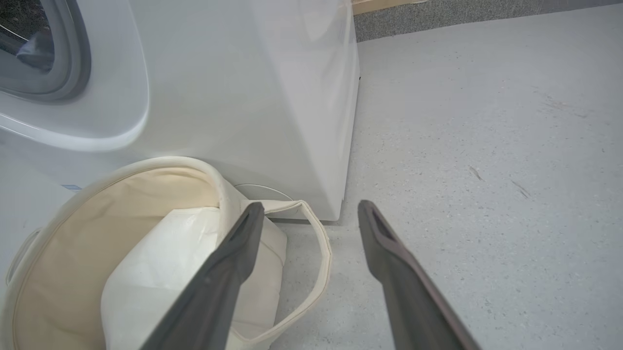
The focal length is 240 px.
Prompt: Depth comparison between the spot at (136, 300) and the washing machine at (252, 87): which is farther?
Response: The spot at (136, 300).

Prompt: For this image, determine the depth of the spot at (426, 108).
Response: 21.4 in.

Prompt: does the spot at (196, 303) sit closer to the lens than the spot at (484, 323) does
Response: Yes.

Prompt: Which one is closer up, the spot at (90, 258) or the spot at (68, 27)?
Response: The spot at (68, 27).

